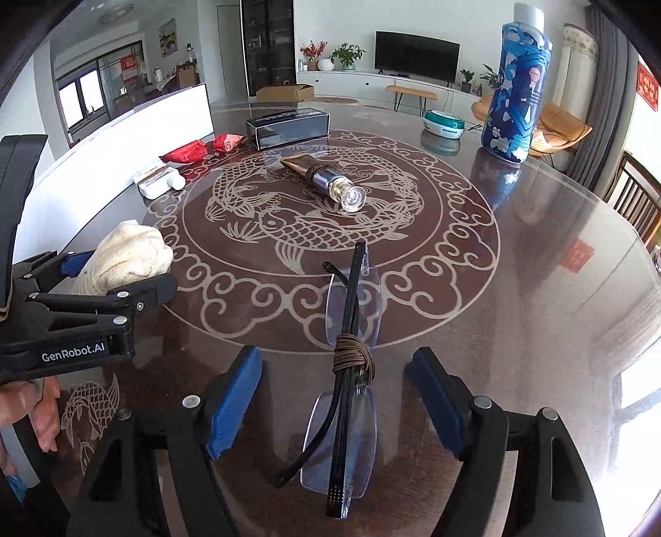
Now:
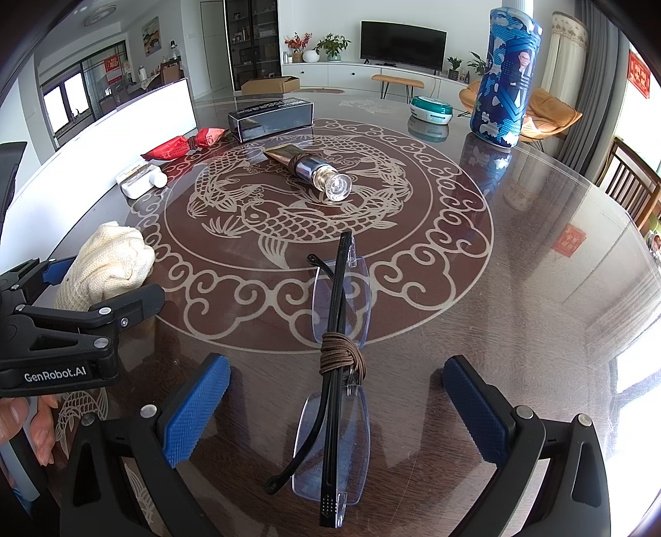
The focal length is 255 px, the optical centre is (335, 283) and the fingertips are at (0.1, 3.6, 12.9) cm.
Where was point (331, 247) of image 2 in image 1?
[345, 256]
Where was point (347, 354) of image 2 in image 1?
[359, 354]
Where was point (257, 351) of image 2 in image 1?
[272, 350]
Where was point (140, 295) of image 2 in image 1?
[155, 283]
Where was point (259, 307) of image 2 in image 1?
[275, 309]
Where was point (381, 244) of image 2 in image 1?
[393, 254]
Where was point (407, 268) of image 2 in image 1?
[416, 278]
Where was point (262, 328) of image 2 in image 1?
[277, 329]
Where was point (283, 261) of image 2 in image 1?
[299, 267]
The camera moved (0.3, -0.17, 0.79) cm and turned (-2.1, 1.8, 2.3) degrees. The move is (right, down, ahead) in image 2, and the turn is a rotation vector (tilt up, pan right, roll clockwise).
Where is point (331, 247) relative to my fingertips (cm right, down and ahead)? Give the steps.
In image 1: (345, 256)
Lens distortion: small
With the camera's turn undone = (345, 256) rotated by (2.1, -1.8, -2.3) degrees = (336, 246)
Shift in x = 336 − 331 = 5 px, too small to triangulate
Depth by eye ≈ 16.0 cm
Right of the camera = (x − centre x) × depth ÷ focal length = (331 − 335) × 16.0 ÷ 255 = -0.3 cm
Down from the camera = (y − centre y) × depth ÷ focal length = (247 − 283) × 16.0 ÷ 255 = -2.3 cm
From the fingertips = (right, down, depth) − fingertips = (-0.3, -2.3, 16.0) − (0.1, 3.6, 12.9) = (-0.4, -5.9, 3.1) cm
Between the fingers? no
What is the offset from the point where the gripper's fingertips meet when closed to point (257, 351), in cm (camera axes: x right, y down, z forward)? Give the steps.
In image 1: (272, 350)
Lens distortion: too large to triangulate
Depth by eye ≈ 11.9 cm
Right of the camera ≈ -3.8 cm
Down from the camera ≈ 3.3 cm
From the fingertips = (right, down, depth) − fingertips = (-3.8, 3.3, 11.9) − (0.1, 3.6, 12.9) = (-3.9, -0.3, -1.0) cm
Between the fingers? maybe
